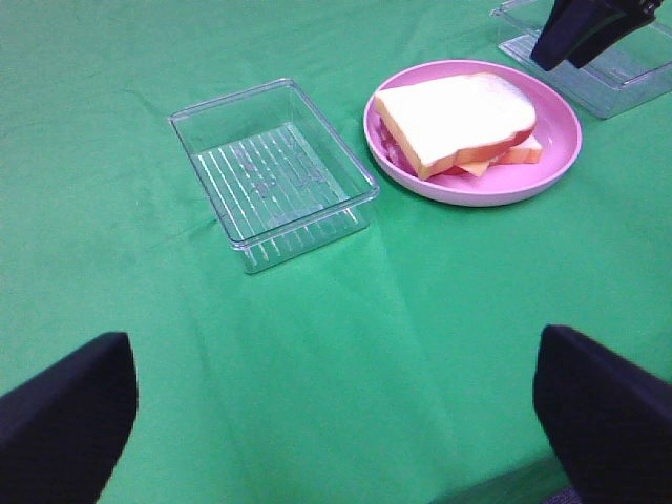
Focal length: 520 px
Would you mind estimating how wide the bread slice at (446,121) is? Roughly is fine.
The estimated width of the bread slice at (446,121) is 6in.
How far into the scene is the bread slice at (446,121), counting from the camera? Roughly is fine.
From the viewpoint of this photo, the bread slice at (446,121) is 20in away.
